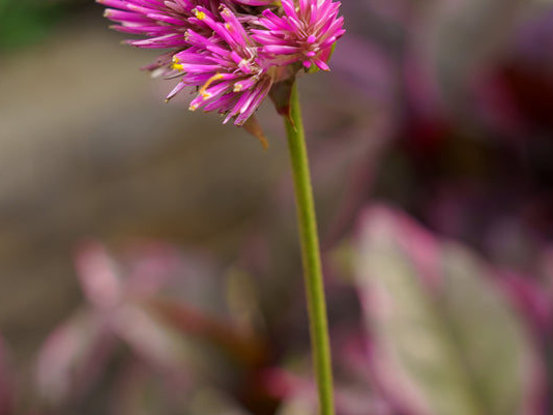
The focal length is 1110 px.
Relative to the camera, the green stem sits at a depth of 17.4 centimetres.
Measured from the camera, pixel (261, 46) is 17.8 centimetres away.
The camera's distance to pixel (291, 114) comes out to 17.0 centimetres.
The distance of pixel (294, 54) from the green stem at (310, 254) is about 3.2 centimetres.
By my estimate, pixel (282, 42) is 17.5 centimetres from the camera.
In the real scene, pixel (282, 42) and pixel (291, 114) are separated by 1.2 centimetres, point to point.
